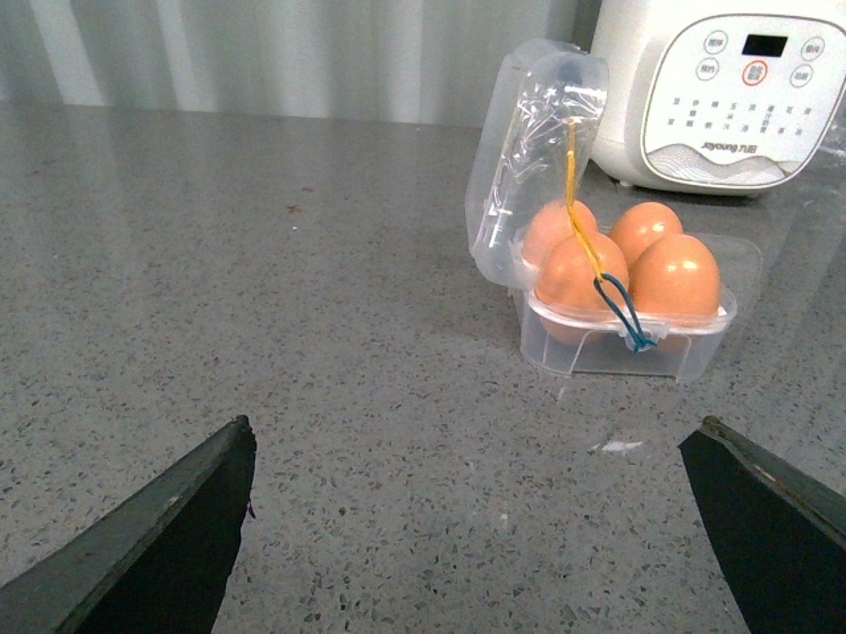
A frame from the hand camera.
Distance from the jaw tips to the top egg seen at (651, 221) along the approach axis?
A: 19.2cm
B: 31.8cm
A
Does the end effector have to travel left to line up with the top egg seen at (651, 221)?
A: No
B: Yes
A
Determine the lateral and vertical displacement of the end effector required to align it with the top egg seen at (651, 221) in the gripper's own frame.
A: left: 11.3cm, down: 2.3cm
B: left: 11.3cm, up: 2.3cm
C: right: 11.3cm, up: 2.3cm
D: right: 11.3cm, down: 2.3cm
D
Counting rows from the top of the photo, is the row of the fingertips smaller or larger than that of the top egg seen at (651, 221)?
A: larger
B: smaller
A
